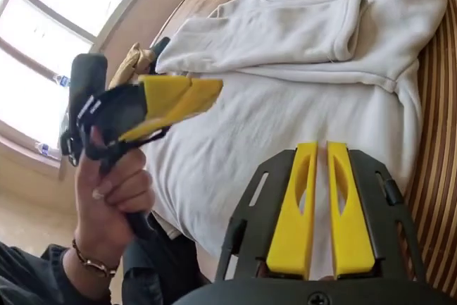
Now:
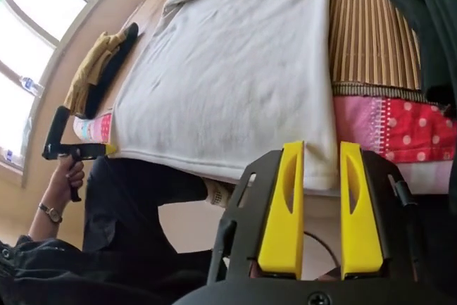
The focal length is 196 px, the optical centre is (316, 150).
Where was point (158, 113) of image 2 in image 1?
[194, 212]
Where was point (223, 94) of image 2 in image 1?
hidden
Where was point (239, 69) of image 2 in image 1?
hidden
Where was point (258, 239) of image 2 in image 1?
on the gripper
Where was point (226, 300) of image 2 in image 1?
on the gripper
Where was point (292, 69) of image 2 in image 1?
hidden
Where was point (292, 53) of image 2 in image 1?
hidden
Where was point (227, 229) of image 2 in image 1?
on the gripper
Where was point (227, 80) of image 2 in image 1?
hidden
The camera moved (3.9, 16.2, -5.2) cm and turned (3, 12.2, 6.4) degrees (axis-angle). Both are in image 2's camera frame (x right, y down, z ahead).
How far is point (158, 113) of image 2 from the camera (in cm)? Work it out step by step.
Match in image 1: (194, 212)
Lens distortion: too large to triangulate
Depth by eye ~ 22.7 cm
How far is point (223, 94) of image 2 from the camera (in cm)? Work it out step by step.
Match in image 1: hidden, so can't triangulate
Depth by eye ~ 20.6 cm
